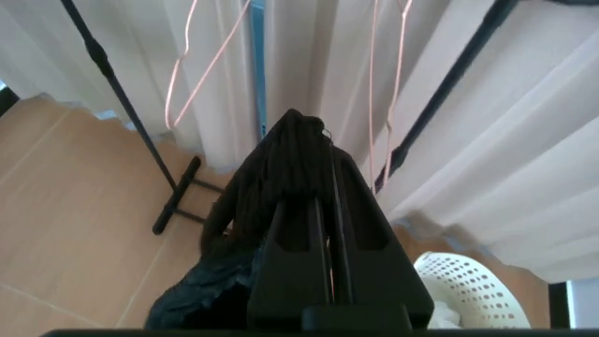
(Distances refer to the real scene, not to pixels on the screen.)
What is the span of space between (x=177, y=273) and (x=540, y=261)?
5.004ft

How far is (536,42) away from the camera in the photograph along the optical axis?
558mm

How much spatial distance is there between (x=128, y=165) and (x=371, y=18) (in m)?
1.332

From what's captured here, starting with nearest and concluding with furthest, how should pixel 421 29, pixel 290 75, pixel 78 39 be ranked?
pixel 421 29
pixel 290 75
pixel 78 39

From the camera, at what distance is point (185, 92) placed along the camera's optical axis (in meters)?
1.087

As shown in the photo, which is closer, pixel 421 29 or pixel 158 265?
pixel 421 29

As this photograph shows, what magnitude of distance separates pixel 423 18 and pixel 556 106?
0.368 metres

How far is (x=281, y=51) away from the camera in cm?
76.8

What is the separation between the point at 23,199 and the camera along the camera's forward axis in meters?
1.345

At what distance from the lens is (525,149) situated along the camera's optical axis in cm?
77.8

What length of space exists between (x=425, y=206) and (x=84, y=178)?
1.550 metres

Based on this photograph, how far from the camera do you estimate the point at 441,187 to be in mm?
1092

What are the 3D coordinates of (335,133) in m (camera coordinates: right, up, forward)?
(0.124, 0.120, 1.039)

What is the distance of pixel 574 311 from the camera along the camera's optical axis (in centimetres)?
121.8

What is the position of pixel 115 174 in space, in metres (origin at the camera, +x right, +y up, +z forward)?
(-0.884, -0.028, 1.454)

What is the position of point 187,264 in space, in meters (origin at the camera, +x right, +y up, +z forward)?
(-0.472, -0.405, 1.283)

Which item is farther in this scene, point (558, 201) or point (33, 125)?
point (33, 125)

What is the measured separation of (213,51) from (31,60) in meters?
1.008

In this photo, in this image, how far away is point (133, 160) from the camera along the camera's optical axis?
4.920 ft

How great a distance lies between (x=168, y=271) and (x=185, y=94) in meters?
0.734

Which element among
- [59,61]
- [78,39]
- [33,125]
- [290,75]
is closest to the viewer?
[290,75]

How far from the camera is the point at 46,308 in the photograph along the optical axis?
114.5 centimetres

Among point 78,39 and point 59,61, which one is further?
point 59,61
